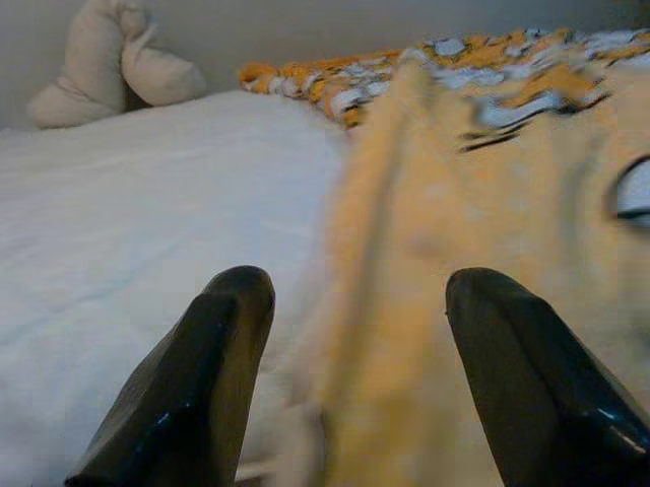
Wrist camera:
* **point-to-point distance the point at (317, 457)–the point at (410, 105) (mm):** 294
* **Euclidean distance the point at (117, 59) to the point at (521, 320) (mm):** 1347
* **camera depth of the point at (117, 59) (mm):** 1144
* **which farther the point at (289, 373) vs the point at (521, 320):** point at (289, 373)
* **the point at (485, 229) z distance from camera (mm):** 212
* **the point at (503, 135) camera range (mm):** 291
